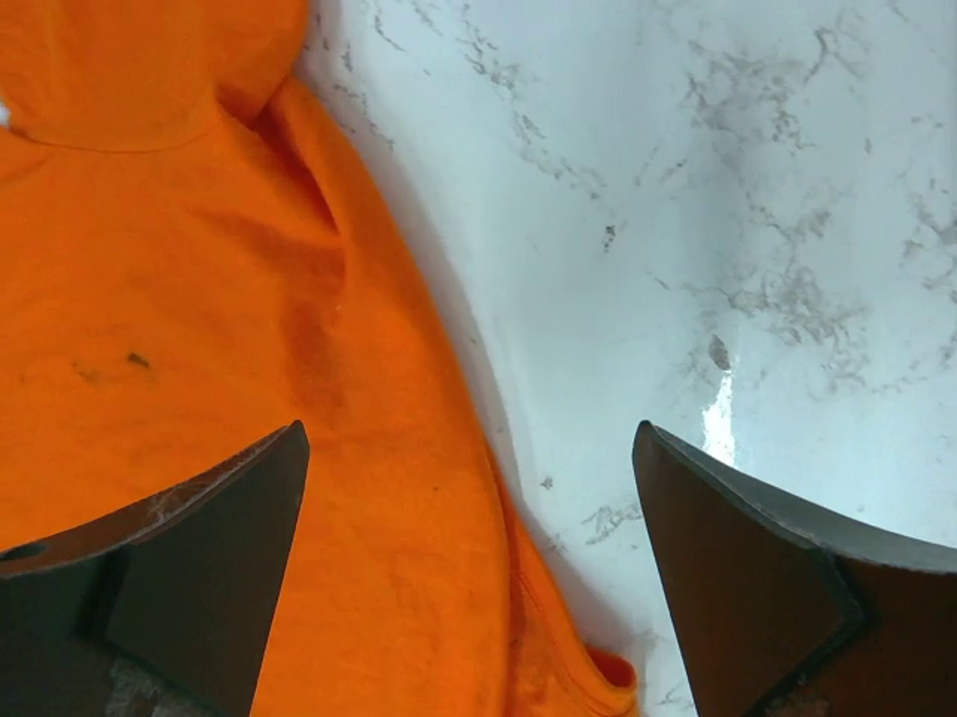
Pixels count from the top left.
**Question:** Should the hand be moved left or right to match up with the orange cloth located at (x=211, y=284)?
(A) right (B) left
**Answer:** B

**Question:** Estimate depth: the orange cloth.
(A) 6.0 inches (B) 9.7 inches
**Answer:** B

